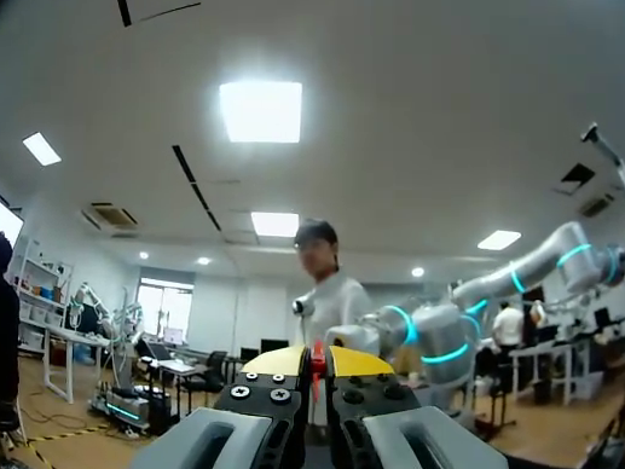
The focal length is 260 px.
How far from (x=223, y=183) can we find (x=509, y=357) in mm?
4522

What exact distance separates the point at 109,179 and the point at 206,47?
215.4 cm

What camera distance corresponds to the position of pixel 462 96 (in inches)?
57.18

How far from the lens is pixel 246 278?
16.902 feet

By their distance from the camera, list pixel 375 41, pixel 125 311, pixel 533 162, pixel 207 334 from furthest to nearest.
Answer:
pixel 207 334
pixel 125 311
pixel 533 162
pixel 375 41

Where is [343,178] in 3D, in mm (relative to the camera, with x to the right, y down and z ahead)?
(306, -551, 2459)

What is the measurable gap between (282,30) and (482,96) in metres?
1.49

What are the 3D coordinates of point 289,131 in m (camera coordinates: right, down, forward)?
(-0.180, -0.794, 1.854)

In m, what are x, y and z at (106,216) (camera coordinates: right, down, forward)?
(-3.261, -0.285, 3.092)

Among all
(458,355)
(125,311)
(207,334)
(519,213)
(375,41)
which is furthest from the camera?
(207,334)

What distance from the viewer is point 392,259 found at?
4.13m

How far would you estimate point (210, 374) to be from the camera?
97.57 inches

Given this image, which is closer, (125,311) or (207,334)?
(125,311)

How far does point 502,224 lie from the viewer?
307.0cm

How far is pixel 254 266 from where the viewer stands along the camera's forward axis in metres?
4.55

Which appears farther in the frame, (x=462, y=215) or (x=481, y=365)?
(x=462, y=215)

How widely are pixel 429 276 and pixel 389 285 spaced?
0.86 m

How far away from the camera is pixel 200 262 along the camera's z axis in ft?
14.71

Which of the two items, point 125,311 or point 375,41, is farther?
point 125,311

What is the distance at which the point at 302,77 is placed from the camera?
1.49 m

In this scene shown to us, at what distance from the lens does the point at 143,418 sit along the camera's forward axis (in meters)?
1.48

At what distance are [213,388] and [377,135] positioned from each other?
10.111 feet

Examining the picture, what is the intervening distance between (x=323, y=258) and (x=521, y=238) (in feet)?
14.65
